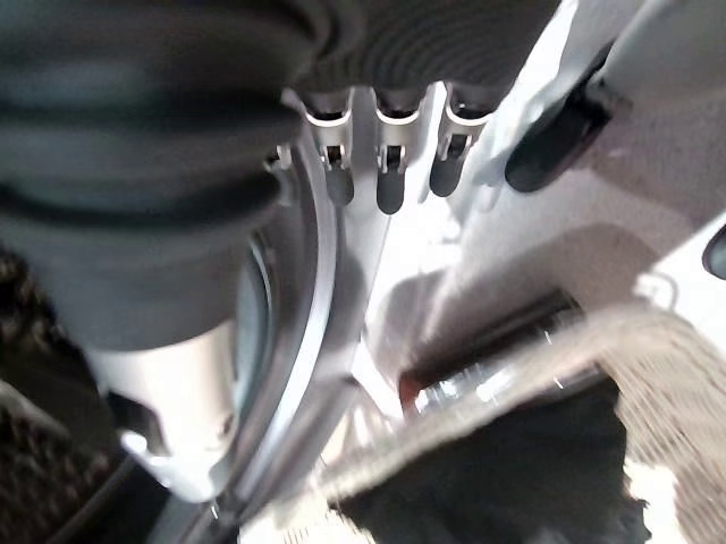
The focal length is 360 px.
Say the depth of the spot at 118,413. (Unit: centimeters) 7.7cm.
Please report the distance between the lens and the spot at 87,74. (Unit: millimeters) 41mm.
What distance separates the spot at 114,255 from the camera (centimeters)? 5.3cm.
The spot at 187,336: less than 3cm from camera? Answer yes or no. No.
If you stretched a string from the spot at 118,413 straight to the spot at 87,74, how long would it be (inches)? 2.6in.
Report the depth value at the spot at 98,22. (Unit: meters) 0.038m.
